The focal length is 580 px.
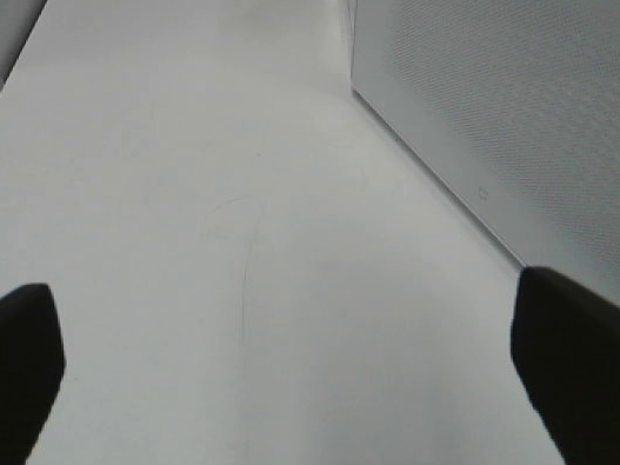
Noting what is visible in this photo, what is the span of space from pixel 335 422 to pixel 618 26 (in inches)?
10.35

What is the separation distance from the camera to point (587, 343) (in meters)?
0.100

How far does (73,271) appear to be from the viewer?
43.1 centimetres

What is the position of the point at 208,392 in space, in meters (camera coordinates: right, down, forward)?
(-0.064, 0.101, 0.375)

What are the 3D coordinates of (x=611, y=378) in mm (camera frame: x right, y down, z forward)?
(46, 22, 94)

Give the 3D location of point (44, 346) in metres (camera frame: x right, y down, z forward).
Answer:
(-0.052, 0.022, 0.114)

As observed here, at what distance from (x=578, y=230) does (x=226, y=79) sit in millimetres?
357

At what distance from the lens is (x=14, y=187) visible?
19.03 inches

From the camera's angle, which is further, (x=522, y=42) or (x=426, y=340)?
(x=426, y=340)

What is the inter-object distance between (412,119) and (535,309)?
0.377m

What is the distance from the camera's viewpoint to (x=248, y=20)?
63.2 centimetres

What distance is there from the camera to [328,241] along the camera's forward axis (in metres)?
0.446

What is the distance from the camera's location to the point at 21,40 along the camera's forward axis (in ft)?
2.050

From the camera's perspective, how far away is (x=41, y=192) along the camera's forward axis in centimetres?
48.0

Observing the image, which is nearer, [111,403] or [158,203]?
[111,403]

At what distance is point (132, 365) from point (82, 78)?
328mm

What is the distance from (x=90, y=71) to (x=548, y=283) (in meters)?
0.569

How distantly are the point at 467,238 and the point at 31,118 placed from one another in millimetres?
409

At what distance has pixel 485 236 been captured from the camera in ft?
1.469

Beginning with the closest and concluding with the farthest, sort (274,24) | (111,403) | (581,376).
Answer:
(581,376)
(111,403)
(274,24)

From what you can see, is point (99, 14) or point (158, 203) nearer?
point (158, 203)

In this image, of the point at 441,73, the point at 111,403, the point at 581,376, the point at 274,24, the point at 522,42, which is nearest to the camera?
the point at 581,376

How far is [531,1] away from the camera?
1.029 ft
